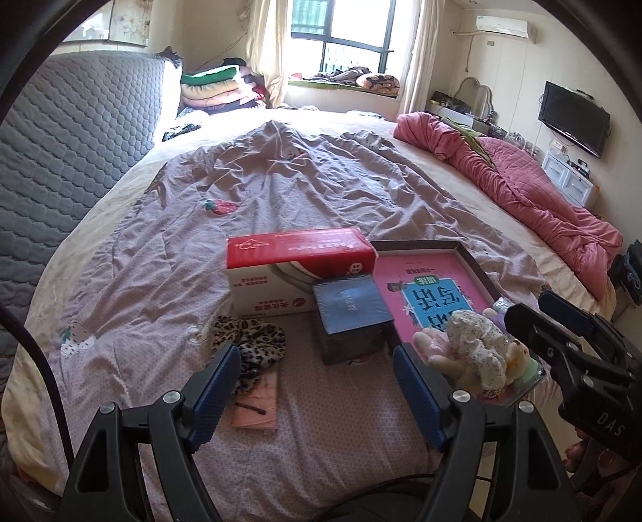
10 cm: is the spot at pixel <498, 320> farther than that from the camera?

yep

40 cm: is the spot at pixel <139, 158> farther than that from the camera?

yep

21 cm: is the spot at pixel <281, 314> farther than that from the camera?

yep

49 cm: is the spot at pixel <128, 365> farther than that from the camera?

nope

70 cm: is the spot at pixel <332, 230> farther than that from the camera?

nope

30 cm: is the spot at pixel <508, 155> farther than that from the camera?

yep

